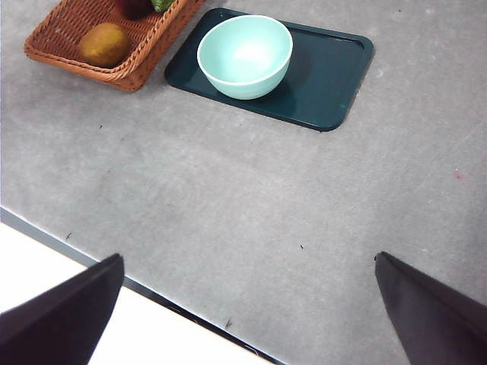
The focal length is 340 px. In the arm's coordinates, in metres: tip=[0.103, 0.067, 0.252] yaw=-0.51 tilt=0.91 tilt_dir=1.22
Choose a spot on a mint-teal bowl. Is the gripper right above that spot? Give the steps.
Mint-teal bowl: pixel (245, 55)
Spot straight below the gripper: (298, 336)
Error right in the picture: about -0.050 m
Error up in the picture: about 0.357 m
Picture right, in the arm's axes = (cos(yaw), sin(yaw)) = (cos(-0.51), sin(-0.51)) = (0.873, -0.488)
Picture up, in the arm's axes = (-sin(yaw), cos(yaw)) = (0.488, 0.873)
Move = error right * picture right + error up * picture up = -0.050 * (0.873, -0.488) + 0.357 * (0.488, 0.873) = (0.131, 0.336) m
New position = tip + move = (0.103, 0.067) + (0.131, 0.336) = (0.234, 0.403) m
Distance to move = sqrt(0.131^2 + 0.336^2) = 0.361 m
Lined up (within 0.02 m)? 0.361 >= 0.02, so no
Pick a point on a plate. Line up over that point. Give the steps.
Plate: pixel (327, 76)
Spot straight below the gripper: (298, 336)
Error right in the picture: about 0.059 m
Error up in the picture: about 0.317 m
Picture right, in the arm's axes = (cos(yaw), sin(yaw)) = (cos(-0.51), sin(-0.51)) = (0.873, -0.488)
Picture up, in the arm's axes = (-sin(yaw), cos(yaw)) = (0.488, 0.873)
Move = error right * picture right + error up * picture up = 0.059 * (0.873, -0.488) + 0.317 * (0.488, 0.873) = (0.206, 0.248) m
New position = tip + move = (0.103, 0.067) + (0.206, 0.248) = (0.309, 0.315) m
Distance to move = sqrt(0.206^2 + 0.248^2) = 0.322 m
Lined up to begin with (within 0.02 m)? 0.322 >= 0.02, so no
